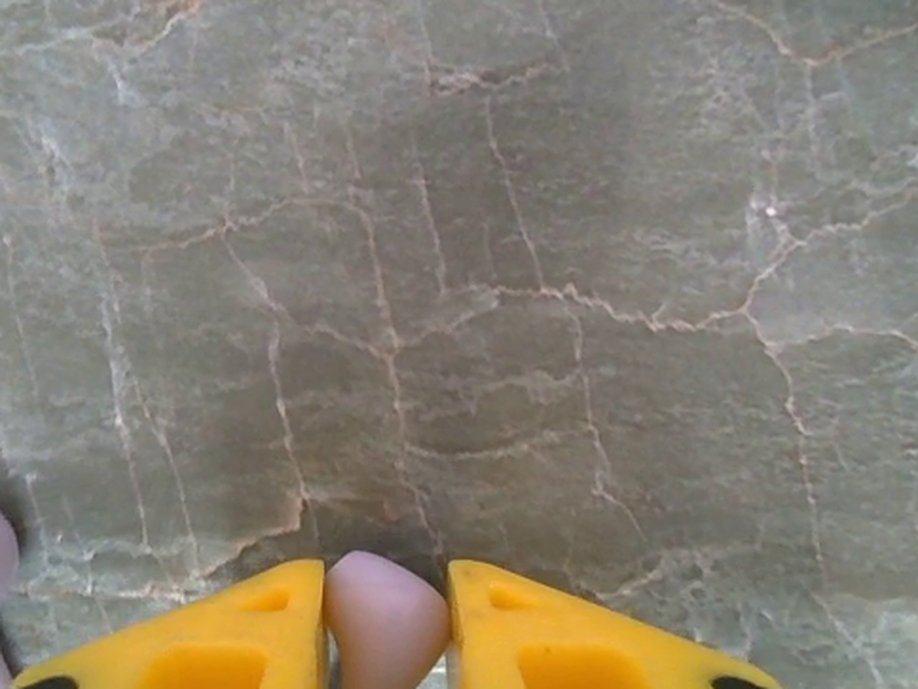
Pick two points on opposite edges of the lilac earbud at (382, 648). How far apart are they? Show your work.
Actual size ≈ 1.2 cm
Edges: (339, 649), (445, 647)
Size in the image = √((445 - 339)² + (649 - 647)²) = 106 px
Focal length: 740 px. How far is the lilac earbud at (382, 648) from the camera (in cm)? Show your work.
Depth = focal length · actual size / size in the image = 740 · 1.2 / 106 = 8.4 cm
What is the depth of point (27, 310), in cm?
9.3
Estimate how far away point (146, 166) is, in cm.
8.7
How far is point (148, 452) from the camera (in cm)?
9.6
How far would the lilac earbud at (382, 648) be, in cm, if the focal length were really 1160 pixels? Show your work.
Depth = focal length · actual size / size in the image = 1160 · 1.2 / 106 = 13.1 cm
